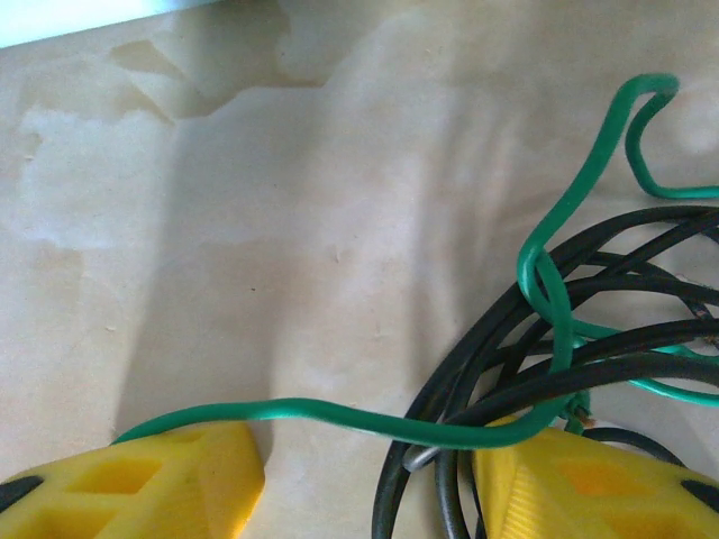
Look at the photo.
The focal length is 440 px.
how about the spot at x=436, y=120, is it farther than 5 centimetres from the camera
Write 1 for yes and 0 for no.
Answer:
1
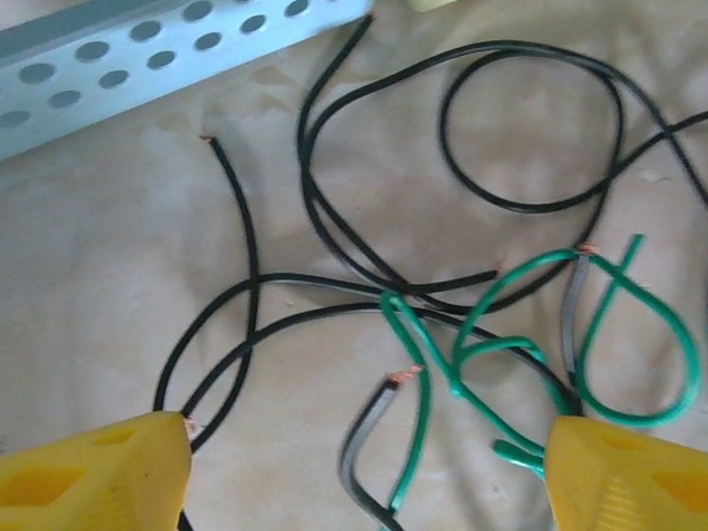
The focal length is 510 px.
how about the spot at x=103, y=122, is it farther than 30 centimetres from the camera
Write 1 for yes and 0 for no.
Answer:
0
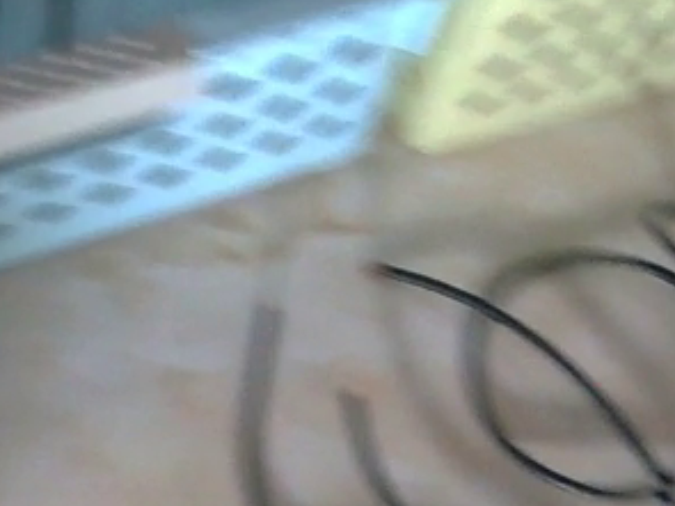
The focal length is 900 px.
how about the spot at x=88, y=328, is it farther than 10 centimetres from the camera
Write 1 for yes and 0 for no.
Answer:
1
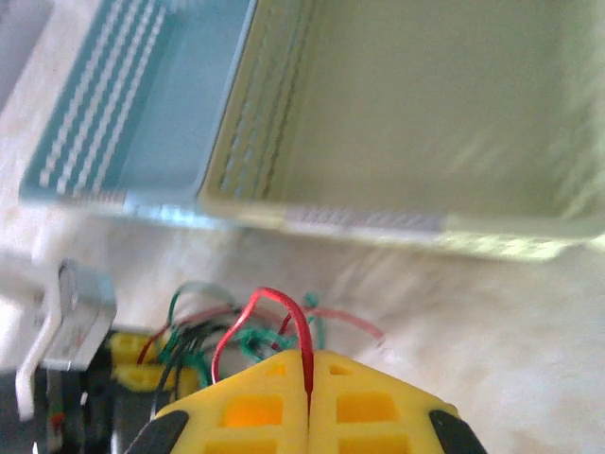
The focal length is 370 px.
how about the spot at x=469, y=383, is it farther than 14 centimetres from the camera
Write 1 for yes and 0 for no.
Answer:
1
